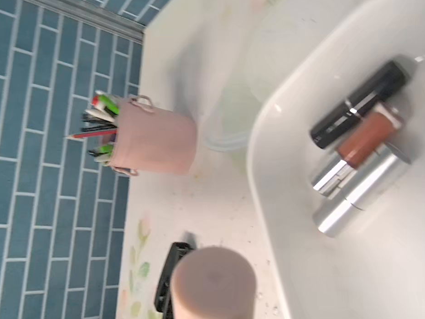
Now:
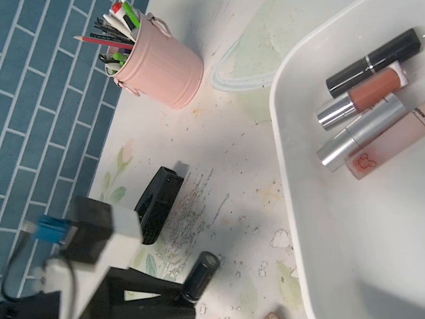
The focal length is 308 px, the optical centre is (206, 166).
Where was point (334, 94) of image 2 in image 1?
[322, 144]
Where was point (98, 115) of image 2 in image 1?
[117, 188]
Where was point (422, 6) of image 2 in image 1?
[393, 35]
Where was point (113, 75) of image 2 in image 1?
[105, 164]
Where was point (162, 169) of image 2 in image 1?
[174, 245]
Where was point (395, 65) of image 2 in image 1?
[379, 106]
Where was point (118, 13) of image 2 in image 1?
[98, 106]
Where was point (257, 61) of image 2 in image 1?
[243, 115]
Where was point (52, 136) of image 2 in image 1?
[77, 221]
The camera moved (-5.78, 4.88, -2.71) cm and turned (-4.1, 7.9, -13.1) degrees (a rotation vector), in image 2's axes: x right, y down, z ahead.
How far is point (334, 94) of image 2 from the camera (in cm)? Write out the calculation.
In image 1: (322, 144)
Lens distortion: small, but non-square pixels can throw off triangulation
Depth by eye ≈ 29.3 cm
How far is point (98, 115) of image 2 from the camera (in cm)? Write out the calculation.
In image 1: (117, 188)
Lens distortion: small
Corrected for the turn = (117, 188) rotated by (4.1, -7.9, 13.1) degrees = (69, 140)
Parallax in x = 69 − 98 = -29 px
Pixels from centre = 69 − 206 = -137 px
Depth = (focal length × move right − pixels from centre × move ahead) ÷ parallax = (308 × (-5.78) − (-137) × (-2.71)) ÷ (-29) = (-1780.24 − 371.27) ÷ (-29) = -2151.51 ÷ (-29) = 74.2 cm
